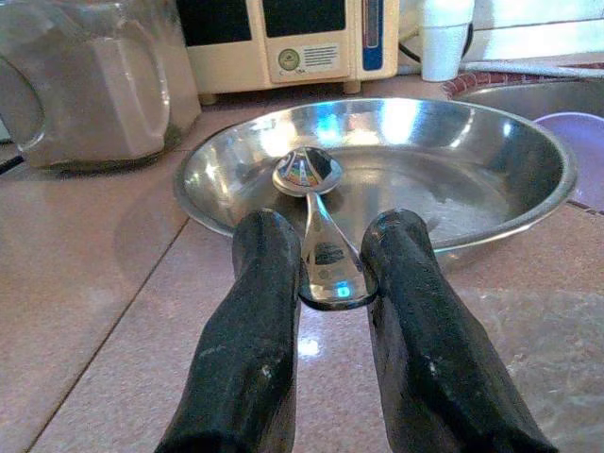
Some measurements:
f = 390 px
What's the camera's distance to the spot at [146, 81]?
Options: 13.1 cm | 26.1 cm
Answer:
26.1 cm
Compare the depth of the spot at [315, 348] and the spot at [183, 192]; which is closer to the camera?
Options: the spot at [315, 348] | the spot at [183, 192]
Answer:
the spot at [315, 348]
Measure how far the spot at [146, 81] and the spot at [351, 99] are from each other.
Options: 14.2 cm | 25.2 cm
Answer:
14.2 cm
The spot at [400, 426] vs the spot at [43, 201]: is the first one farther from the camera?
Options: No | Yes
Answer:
No
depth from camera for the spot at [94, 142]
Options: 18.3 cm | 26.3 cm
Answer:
26.3 cm
